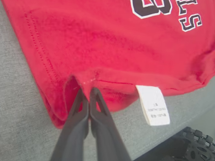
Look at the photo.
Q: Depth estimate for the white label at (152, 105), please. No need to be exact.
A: Roughly 11cm from the viewpoint.
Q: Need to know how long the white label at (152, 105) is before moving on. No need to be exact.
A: 3cm end to end.
